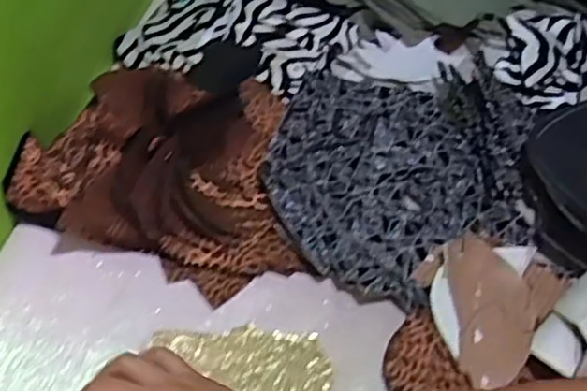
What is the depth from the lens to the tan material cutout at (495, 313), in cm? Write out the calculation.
Edge pixels: (470, 236), (491, 389)
Physical span across the view ≈ 11.6 cm
Span in the image = √((491 − 470)² + (389 − 236)²) = 154 px
Focal length ≈ 670 px
Depth = focal length × physical span / span in the image = 670 × 11.6 / 154 = 50.5 cm
